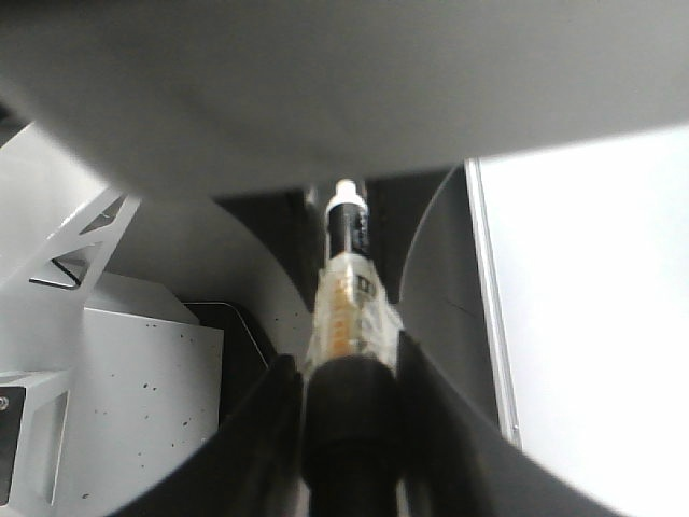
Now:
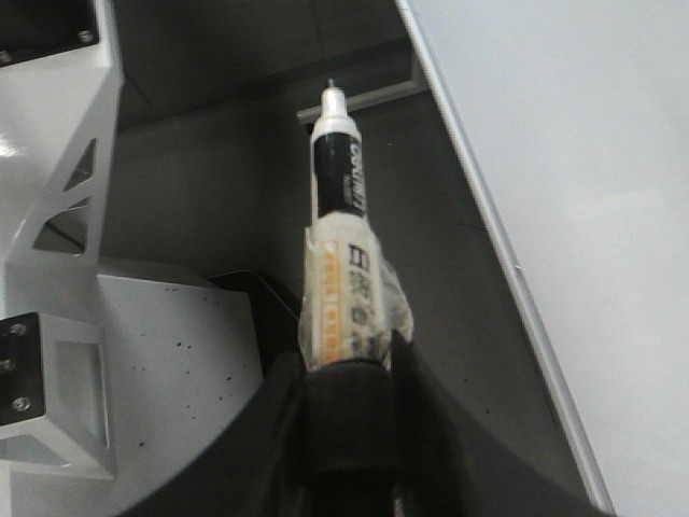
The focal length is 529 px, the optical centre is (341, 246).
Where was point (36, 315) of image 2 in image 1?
[21, 389]
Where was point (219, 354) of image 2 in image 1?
[181, 398]
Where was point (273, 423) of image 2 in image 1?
on the gripper
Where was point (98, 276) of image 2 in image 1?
[85, 309]
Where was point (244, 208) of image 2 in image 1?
[239, 234]
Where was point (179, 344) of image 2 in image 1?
[145, 385]
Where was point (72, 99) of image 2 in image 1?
hidden
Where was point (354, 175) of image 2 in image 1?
moved
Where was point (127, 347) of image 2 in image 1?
[95, 387]
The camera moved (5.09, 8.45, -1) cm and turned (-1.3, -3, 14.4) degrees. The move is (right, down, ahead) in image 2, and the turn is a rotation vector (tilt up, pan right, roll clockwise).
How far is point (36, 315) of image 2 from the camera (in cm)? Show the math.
Same point in image 1: (21, 389)
Lens distortion: small
Corrected for the turn = (21, 389) rotated by (1.3, 3, -14.4) degrees = (102, 442)
Disparity in y = 442 - 315 = 127 px
Pixels from centre = 442 - 246 = 196 px
Depth = (focal length × move down - pixels from centre × move ahead) / disparity = (529 × 8.45 - 196 × (-1)) / 127 = (4470.05 - (-196)) / 127 = 4666.05 / 127 = 36.7 cm
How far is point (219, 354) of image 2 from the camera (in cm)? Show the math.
Same point in image 1: (181, 398)
Lens distortion: small
Corrected for the turn = (181, 398) rotated by (1.3, 3, -14.4) degrees = (252, 414)
Disparity in y = 414 - 354 = 60 px
Pixels from centre = 414 - 246 = 168 px
Depth = (focal length × move down - pixels from centre × move ahead) / disparity = (529 × 8.45 - 168 × (-1)) / 60 = (4470.05 - (-168)) / 60 = 4638.05 / 60 = 77.3 cm
